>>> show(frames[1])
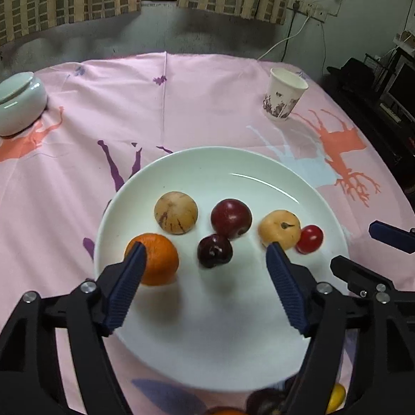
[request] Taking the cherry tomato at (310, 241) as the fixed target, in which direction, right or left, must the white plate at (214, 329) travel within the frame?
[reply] right
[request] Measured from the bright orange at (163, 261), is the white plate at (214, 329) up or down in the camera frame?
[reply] down
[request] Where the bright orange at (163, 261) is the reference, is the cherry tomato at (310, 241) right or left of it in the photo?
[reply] right
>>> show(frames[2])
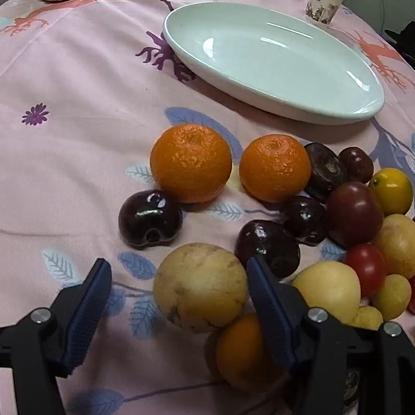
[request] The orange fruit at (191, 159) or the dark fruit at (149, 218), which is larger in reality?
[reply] the orange fruit
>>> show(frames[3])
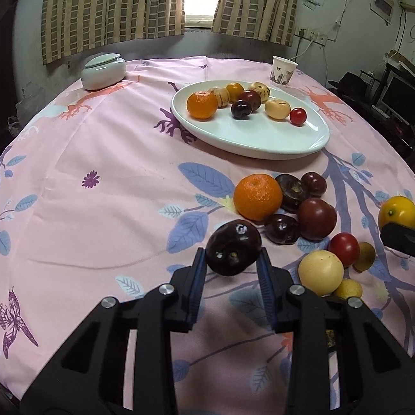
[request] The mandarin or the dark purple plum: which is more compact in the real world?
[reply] the dark purple plum
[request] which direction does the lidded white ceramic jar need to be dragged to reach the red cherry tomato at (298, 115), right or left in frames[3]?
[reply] right
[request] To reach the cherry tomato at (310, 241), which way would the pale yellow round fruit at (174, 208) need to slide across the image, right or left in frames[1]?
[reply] right
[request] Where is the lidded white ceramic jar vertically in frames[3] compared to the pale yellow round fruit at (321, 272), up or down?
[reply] up
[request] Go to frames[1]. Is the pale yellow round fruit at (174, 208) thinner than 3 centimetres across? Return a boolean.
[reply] false
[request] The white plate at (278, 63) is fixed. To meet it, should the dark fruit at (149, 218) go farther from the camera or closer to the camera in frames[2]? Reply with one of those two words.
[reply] farther
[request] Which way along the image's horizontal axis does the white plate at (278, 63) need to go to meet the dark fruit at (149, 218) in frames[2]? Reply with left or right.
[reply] left
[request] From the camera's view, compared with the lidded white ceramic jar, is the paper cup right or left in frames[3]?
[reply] right
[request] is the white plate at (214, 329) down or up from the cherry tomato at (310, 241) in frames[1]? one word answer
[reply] down
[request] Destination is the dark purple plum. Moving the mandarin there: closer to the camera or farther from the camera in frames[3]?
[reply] closer
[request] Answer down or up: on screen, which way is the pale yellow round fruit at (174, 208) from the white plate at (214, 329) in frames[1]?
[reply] up
